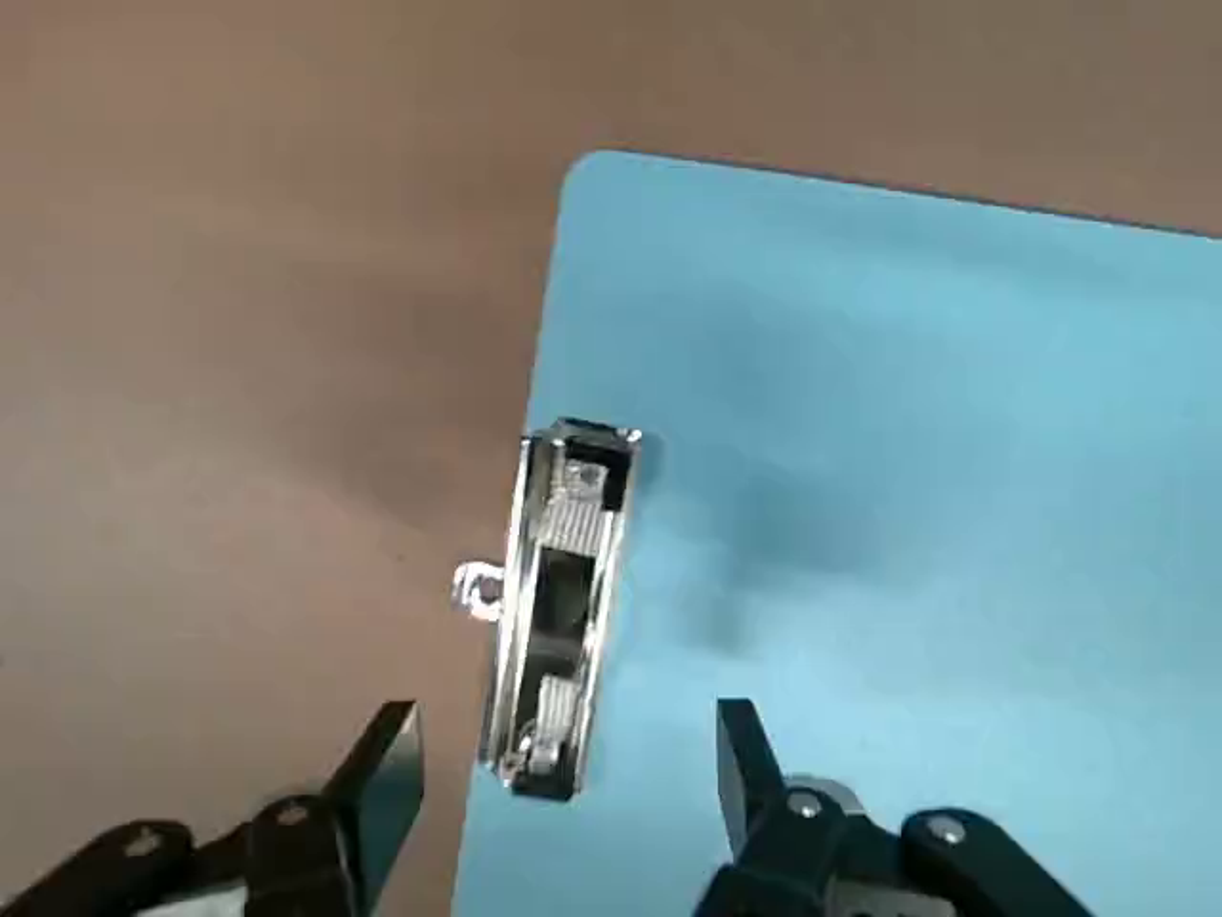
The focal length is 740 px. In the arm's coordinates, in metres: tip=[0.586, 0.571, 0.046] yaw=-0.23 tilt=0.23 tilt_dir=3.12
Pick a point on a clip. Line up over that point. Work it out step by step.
Clip: pixel (556, 608)
Where the gripper would land: (600, 672)
Error right in the picture ≈ -0.010 m
Error up in the picture ≈ 0.017 m
Picture right, in the arm's axes = (cos(yaw), sin(yaw)) = (cos(-0.23), sin(-0.23)) = (0.974, -0.228)
Picture up, in the arm's axes = (-sin(yaw), cos(yaw)) = (0.228, 0.974)
Move = error right × picture right + error up × picture up = -0.010 × (0.974, -0.228) + 0.017 × (0.228, 0.974) = (-0.006, 0.019) m
Goal = tip + move = (0.586, 0.571) + (-0.006, 0.019) = (0.580, 0.590) m
Length of the move = √((-0.006)² + 0.019²) = 0.01992 m
Lined up already (within 0.02 m)? 0.01992 < 0.02, so yes
